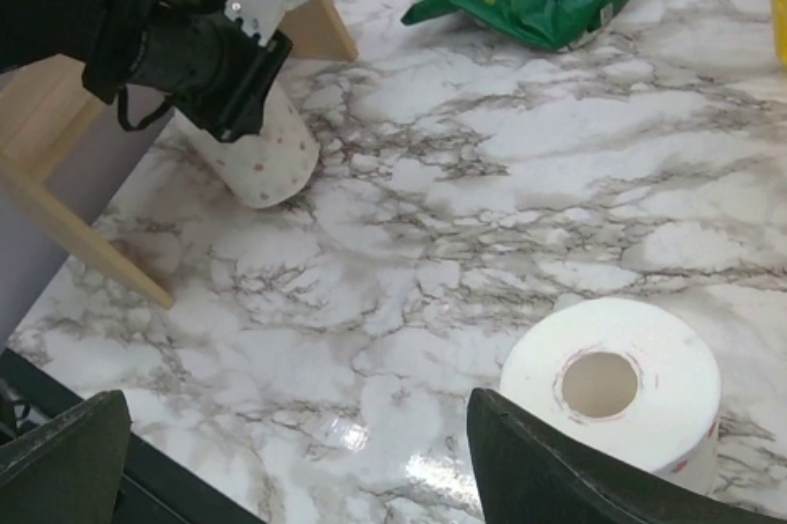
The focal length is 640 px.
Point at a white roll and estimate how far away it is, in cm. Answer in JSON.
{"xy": [613, 371], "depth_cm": 34.5}
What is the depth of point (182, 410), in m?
0.631
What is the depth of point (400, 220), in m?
0.624
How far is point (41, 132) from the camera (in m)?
0.593
